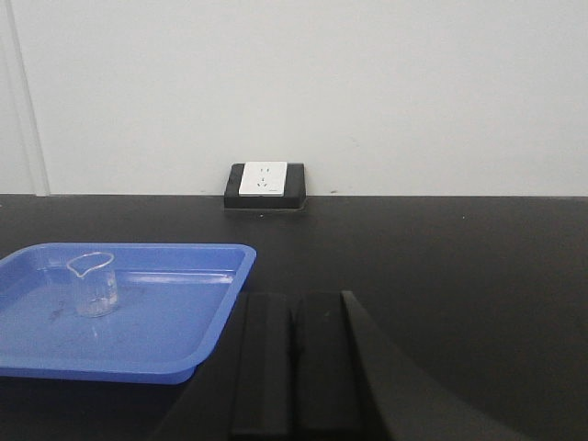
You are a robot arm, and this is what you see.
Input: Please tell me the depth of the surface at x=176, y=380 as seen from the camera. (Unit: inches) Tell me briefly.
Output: It's 14.8 in away.
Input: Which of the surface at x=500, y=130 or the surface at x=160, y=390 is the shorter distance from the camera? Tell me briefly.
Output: Pretty sure it's the surface at x=160, y=390.
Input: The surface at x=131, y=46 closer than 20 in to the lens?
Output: No
